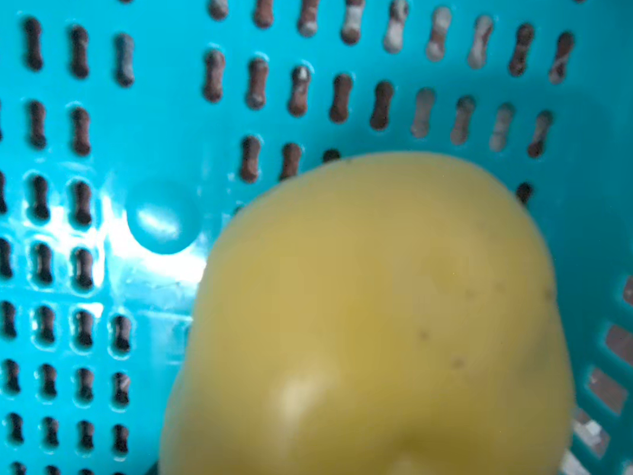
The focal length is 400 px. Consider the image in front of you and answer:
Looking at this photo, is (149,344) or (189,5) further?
(149,344)

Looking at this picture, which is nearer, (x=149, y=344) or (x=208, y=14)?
(x=208, y=14)

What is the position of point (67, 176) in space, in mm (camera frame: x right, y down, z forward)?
(-55, -13, 92)

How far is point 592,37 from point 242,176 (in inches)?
3.14

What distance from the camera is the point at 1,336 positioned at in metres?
0.106

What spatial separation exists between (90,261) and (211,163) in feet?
0.128

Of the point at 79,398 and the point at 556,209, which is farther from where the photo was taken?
the point at 79,398

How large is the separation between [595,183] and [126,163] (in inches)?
4.17

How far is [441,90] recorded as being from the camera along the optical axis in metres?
0.082

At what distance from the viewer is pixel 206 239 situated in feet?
0.313

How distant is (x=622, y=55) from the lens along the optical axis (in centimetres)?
7.9

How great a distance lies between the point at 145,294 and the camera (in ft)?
0.330

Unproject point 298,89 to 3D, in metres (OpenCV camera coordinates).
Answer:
(-0.004, -0.030, 0.085)

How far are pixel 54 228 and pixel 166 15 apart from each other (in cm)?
5.2

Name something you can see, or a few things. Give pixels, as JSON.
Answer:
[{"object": "pale potato", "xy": [364, 350]}]

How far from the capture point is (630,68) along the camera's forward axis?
0.260 ft

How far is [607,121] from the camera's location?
0.272 feet

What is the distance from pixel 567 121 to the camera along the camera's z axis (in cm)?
8.3
